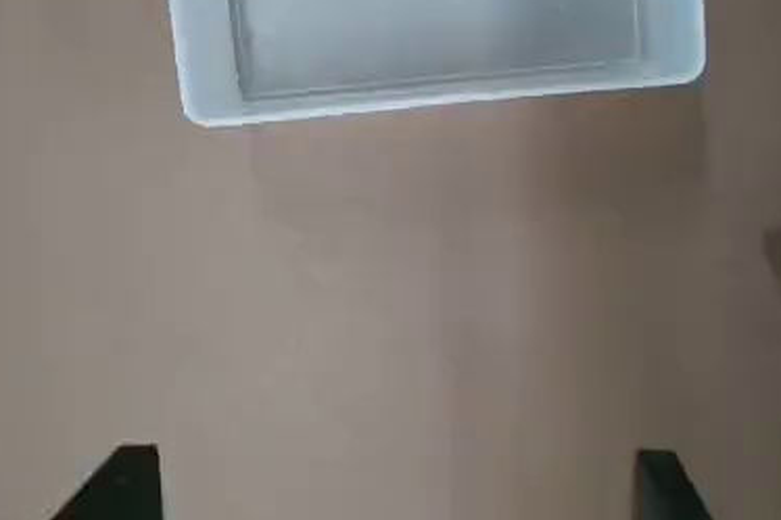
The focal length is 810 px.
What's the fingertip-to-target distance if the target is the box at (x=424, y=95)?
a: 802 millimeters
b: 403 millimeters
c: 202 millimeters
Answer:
b
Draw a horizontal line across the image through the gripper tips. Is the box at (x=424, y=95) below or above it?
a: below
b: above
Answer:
b
